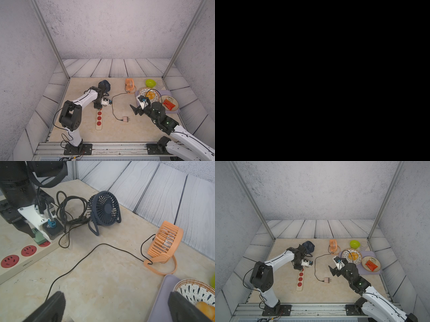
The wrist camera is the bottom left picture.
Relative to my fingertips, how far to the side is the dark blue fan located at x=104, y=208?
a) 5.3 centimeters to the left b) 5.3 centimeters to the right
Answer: a) 5.3 centimeters to the left
